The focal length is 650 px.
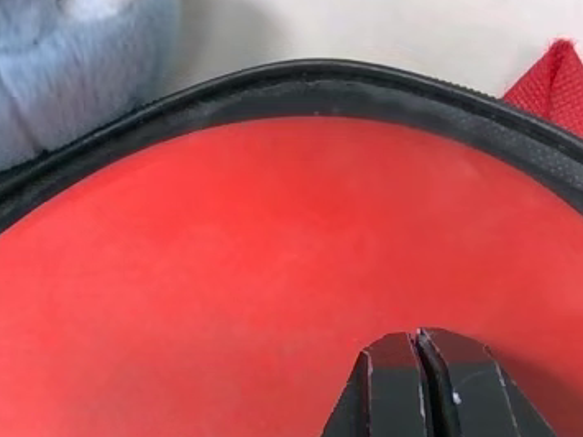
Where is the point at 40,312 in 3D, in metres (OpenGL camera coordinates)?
(-0.048, -0.018, -0.127)

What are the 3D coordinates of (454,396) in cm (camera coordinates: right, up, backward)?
(1.9, -2.0, -7.1)

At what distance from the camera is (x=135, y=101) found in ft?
0.532

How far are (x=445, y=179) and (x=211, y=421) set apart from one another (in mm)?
62

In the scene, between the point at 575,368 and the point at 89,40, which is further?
the point at 89,40

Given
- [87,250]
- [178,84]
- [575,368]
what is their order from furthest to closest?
1. [178,84]
2. [87,250]
3. [575,368]

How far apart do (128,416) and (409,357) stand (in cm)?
5.3

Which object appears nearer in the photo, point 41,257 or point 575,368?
point 575,368

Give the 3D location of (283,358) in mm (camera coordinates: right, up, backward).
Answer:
(-1, -24, -110)

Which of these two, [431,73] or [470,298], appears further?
[431,73]

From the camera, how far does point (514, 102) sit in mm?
137

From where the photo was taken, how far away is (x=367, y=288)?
0.115 meters

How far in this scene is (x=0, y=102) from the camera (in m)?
0.145

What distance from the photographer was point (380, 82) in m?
0.142

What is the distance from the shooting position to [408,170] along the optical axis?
128mm

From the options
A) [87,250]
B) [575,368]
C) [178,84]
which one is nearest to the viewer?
[575,368]

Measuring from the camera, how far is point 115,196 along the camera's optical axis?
13.8 cm

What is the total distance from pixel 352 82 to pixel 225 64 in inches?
1.97

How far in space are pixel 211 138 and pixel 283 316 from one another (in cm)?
4.5

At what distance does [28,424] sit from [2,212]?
49 millimetres

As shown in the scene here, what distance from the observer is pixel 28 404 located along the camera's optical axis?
0.116 m

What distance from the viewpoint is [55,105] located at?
0.150m

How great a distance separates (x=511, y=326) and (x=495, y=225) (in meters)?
0.020
